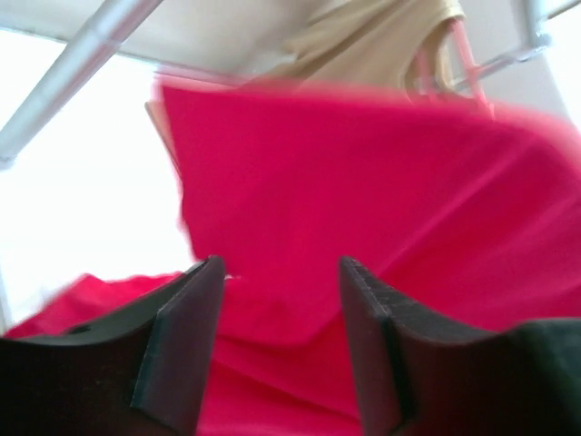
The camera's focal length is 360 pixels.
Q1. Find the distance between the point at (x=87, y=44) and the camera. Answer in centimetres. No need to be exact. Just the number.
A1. 23

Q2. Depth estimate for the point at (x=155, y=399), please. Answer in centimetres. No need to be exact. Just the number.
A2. 8

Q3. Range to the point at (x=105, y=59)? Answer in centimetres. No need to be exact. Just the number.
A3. 24

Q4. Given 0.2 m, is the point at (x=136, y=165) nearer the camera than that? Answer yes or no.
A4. no

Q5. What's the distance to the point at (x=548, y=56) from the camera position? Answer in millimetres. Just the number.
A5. 585

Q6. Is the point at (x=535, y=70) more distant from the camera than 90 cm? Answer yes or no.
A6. no

